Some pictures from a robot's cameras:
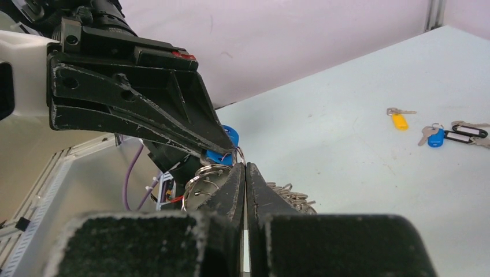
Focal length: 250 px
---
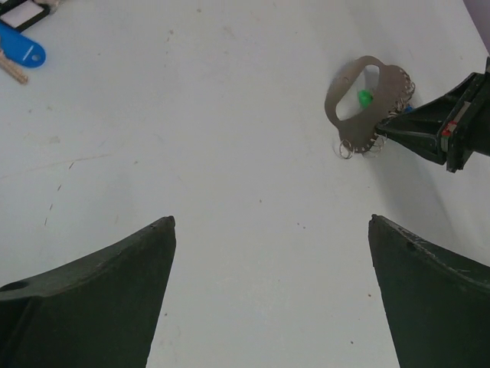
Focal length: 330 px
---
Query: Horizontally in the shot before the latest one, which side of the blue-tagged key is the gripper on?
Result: left
